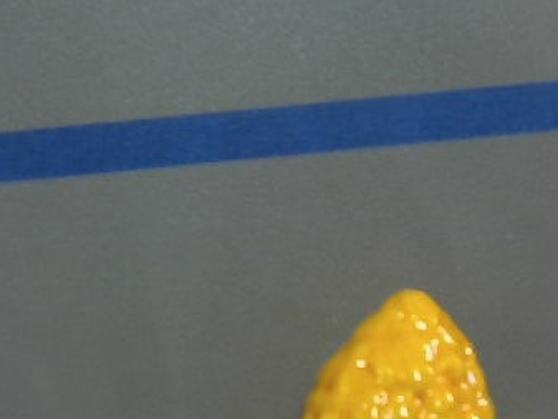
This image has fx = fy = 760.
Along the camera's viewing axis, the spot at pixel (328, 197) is 16cm out.
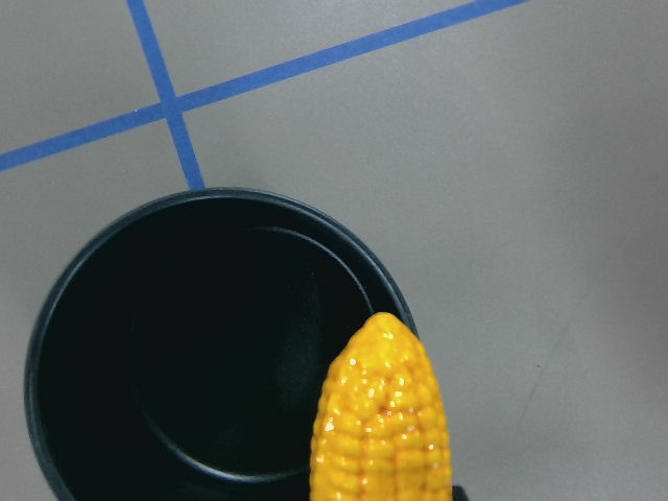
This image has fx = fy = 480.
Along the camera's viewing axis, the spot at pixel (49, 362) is 21cm out.
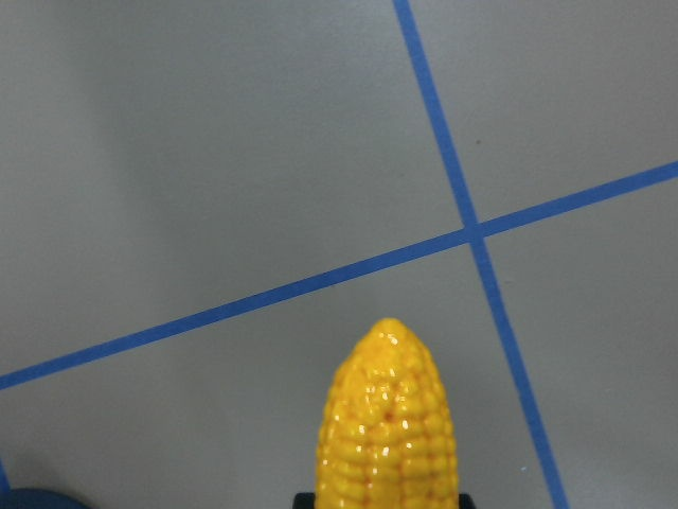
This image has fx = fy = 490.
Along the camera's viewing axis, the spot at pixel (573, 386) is 33cm out.
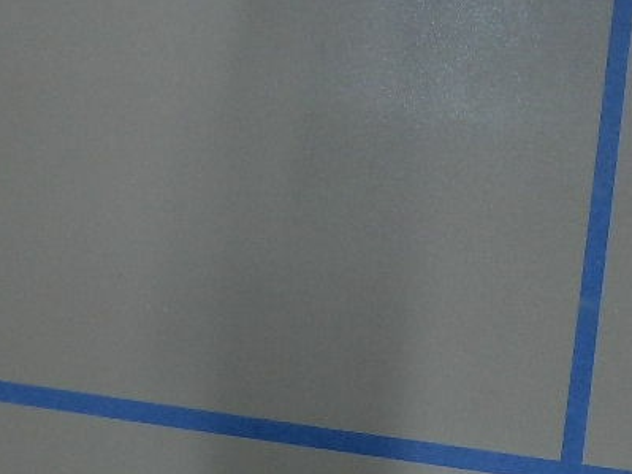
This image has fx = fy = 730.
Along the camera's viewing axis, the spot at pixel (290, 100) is 36cm out.
